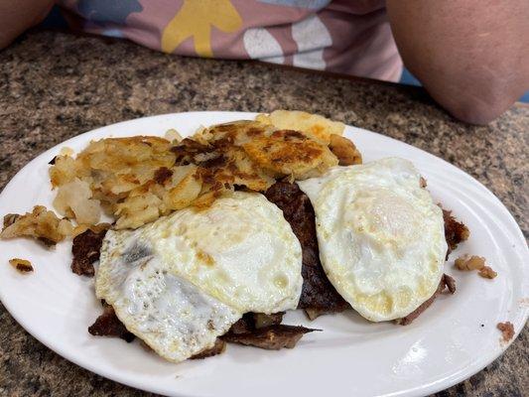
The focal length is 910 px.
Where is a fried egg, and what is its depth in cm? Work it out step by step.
Position in the image: (200, 273)
Edge pixels: (99, 297), (298, 241)
Apparent span = √((298 − 99)² + (297 − 241)²) = 207 px
Physical span ≈ 11.1 cm
Depth = focal length × physical span / apparent span = 910 × 11.1 / 207 = 48.8 cm
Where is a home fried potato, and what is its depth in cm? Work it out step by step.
Position in the image: (303, 123)
Edge pixels: (258, 115), (342, 131)
Apparent span = √((342 − 258)² + (131 − 115)²) = 86 px
Physical span ≈ 5.8 cm
Depth = focal length × physical span / apparent span = 910 × 5.8 / 86 = 61.4 cm
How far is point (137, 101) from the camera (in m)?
0.71
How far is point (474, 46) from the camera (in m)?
0.69
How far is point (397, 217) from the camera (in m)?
0.53
